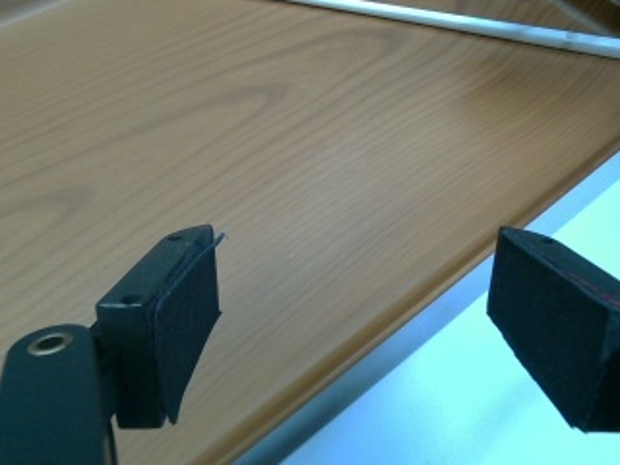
Can you tell how much farther the camera is from the surface at (x=514, y=440) than from the surface at (x=522, y=245)?
[1] 4 inches
[2] 2 inches
Answer:
2
